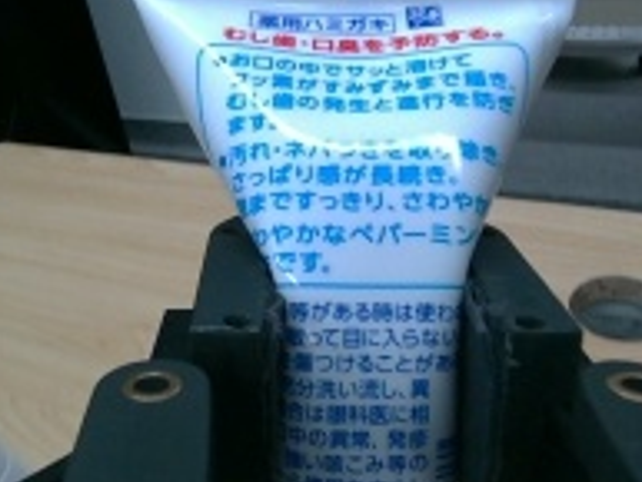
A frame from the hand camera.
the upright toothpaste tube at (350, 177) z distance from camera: 89mm
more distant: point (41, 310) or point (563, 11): point (41, 310)
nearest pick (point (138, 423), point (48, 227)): point (138, 423)
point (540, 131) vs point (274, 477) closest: point (274, 477)
